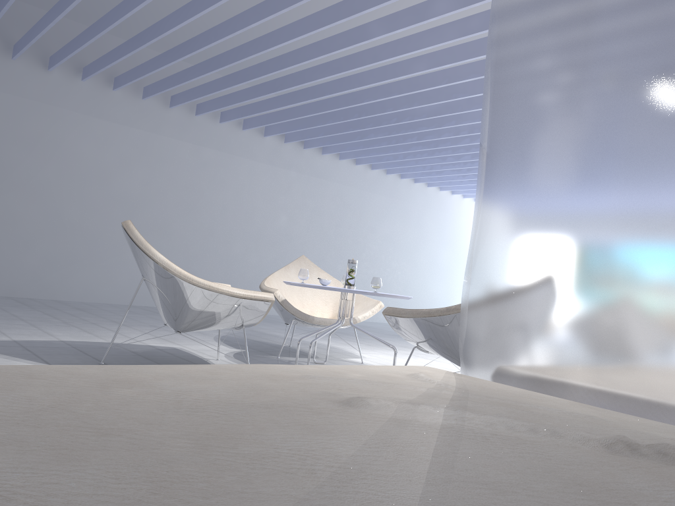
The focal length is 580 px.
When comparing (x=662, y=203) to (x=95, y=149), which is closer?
(x=662, y=203)

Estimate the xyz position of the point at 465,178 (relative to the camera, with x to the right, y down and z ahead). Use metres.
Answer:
(2.04, -1.19, 9.35)

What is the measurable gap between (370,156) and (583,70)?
7265 millimetres

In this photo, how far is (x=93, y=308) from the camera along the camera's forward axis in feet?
19.9

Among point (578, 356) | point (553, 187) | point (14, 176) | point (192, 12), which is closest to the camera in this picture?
point (578, 356)

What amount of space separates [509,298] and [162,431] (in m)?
1.00

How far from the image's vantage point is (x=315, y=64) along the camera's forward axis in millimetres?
6850

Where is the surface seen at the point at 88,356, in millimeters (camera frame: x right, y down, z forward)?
(-1356, 564, 3177)

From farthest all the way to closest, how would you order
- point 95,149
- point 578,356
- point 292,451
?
point 95,149 → point 578,356 → point 292,451

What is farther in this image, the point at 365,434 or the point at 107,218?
the point at 107,218

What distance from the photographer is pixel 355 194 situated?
928 cm

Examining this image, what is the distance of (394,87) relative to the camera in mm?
5756

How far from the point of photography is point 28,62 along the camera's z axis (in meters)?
6.17

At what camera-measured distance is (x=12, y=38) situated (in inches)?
239

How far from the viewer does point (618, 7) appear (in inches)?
49.8

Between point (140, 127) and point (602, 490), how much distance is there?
716cm

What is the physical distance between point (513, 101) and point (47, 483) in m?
1.33

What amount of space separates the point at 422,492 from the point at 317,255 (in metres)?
8.36

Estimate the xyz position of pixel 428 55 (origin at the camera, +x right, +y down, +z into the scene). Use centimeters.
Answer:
(78, -169, 498)

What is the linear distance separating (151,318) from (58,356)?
104 inches

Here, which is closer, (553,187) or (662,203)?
(662,203)

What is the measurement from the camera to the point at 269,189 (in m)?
8.21

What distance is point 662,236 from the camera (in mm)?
1118
